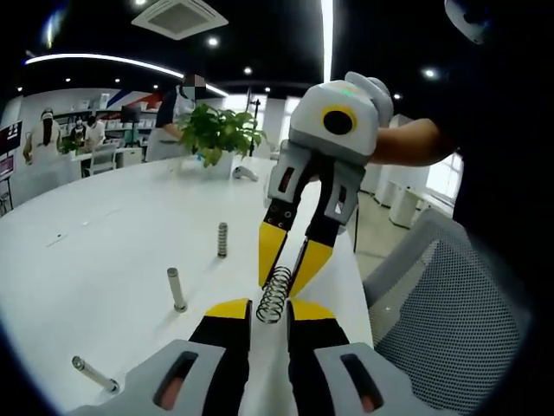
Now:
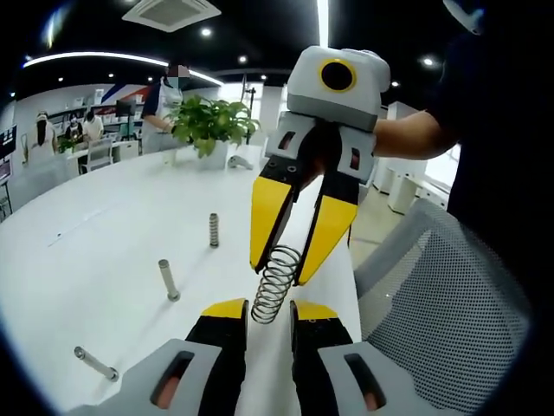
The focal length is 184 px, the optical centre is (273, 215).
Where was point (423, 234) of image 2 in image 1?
[431, 243]
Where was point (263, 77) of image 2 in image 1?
[267, 89]
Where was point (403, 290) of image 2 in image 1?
[412, 299]
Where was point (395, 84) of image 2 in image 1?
[397, 97]
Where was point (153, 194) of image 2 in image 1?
[158, 201]
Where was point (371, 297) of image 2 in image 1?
[379, 307]
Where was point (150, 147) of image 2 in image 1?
[154, 155]
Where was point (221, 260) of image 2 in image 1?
[228, 269]
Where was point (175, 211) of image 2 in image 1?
[181, 218]
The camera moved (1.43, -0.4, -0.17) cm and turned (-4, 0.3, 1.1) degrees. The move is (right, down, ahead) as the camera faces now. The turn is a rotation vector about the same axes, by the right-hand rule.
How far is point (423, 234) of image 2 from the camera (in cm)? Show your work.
Match in image 1: (431, 243)
Lens distortion: too large to triangulate
Estimated depth ≈ 19.8 cm
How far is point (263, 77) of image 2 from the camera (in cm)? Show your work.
Match in image 1: (267, 89)
Lens distortion: too large to triangulate
Estimated depth ≈ 403.2 cm
